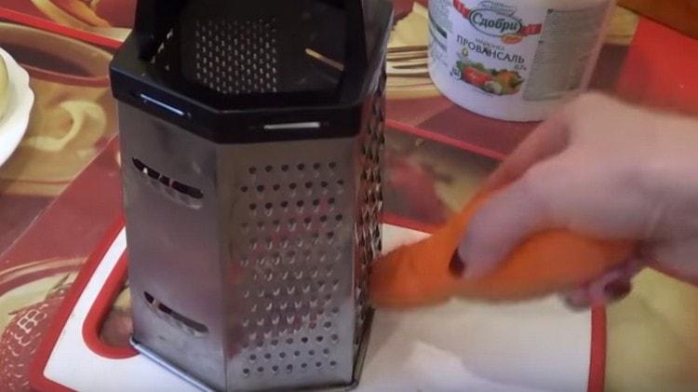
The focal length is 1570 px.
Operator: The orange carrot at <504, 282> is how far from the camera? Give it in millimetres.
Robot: 901 millimetres.
